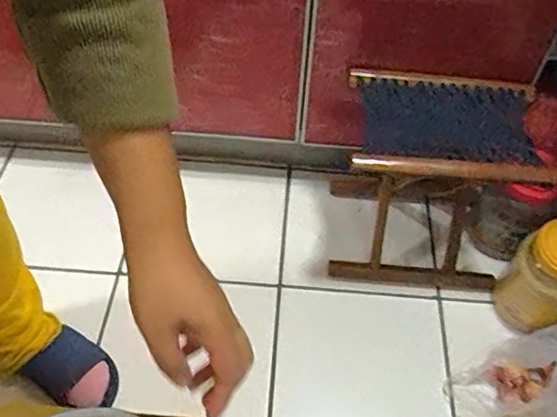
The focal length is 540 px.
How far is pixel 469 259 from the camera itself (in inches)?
44.32

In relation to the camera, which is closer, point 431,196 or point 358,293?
point 358,293

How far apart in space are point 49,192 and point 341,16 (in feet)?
2.42

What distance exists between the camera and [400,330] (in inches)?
39.13

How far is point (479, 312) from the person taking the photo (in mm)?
1026

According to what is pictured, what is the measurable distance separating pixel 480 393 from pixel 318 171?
0.57 metres

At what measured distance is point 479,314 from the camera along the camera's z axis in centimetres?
102.4

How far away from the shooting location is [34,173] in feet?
4.02

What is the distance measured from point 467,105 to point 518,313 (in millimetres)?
386

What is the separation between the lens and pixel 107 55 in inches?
14.11

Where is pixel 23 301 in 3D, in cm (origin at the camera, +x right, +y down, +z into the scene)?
(-40.0, 14.7, 86.1)

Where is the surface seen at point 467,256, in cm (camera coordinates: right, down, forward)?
(39.8, 10.1, 112.8)

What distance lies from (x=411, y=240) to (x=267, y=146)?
0.41 meters

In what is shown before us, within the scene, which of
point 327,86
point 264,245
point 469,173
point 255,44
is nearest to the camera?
point 469,173

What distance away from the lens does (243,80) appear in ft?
3.24

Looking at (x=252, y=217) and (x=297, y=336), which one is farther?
(x=252, y=217)

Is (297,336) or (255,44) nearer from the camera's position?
(255,44)

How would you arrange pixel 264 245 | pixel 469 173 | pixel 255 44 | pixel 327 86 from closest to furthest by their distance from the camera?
1. pixel 469 173
2. pixel 255 44
3. pixel 327 86
4. pixel 264 245

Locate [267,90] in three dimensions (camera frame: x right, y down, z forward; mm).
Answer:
(-20, -218, 1017)

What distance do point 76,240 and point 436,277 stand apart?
2.555ft

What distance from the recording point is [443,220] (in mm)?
1147

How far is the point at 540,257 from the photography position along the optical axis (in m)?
0.91

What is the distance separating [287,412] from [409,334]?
0.26 meters
